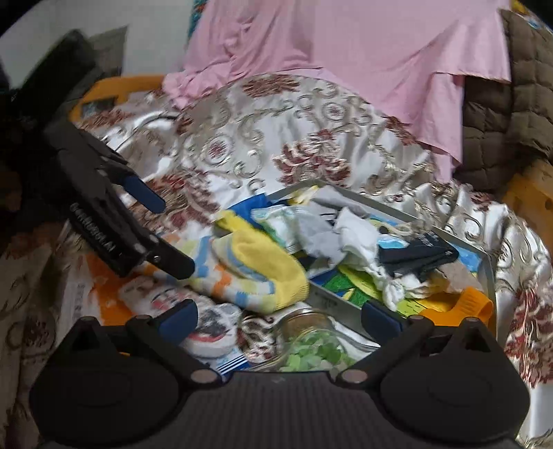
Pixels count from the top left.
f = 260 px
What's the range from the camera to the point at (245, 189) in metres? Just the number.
0.453
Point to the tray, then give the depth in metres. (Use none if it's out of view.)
(491, 276), 0.270 m
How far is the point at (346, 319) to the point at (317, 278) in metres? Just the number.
0.077
